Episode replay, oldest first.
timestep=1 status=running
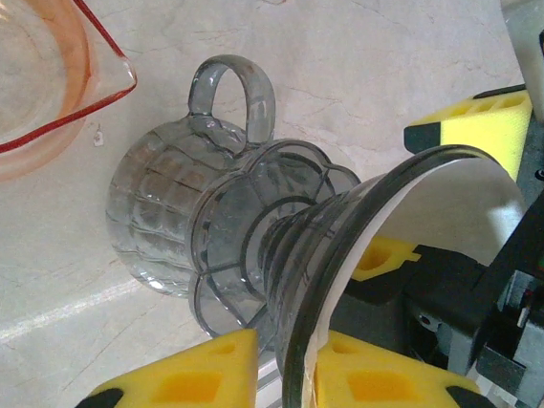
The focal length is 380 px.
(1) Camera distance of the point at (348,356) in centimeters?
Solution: 7.3 centimetres
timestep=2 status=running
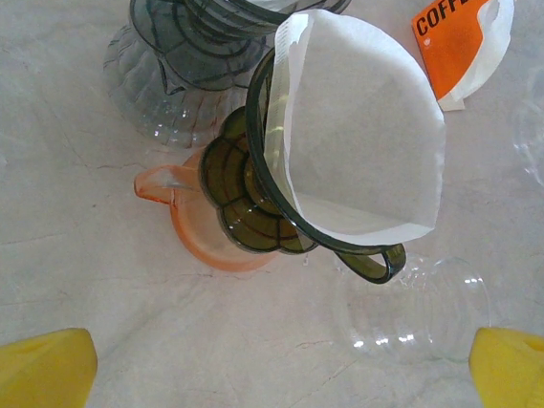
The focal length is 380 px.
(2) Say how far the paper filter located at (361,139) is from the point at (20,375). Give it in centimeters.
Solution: 17.7 centimetres
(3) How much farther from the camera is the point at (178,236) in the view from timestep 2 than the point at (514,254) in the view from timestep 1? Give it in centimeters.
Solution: 19.2 centimetres
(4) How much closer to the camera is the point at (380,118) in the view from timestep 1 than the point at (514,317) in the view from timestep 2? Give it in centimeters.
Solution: 10.9 centimetres
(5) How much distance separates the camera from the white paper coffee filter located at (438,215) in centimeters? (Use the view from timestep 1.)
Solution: 12.4 centimetres
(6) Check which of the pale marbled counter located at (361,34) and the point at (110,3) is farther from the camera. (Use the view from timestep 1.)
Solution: the pale marbled counter located at (361,34)
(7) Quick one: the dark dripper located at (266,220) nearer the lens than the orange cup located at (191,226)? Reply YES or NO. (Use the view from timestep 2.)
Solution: YES
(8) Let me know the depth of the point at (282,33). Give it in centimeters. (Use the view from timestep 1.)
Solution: 26.8 centimetres
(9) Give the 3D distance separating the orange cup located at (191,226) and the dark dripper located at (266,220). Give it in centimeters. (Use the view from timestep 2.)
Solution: 8.6 centimetres
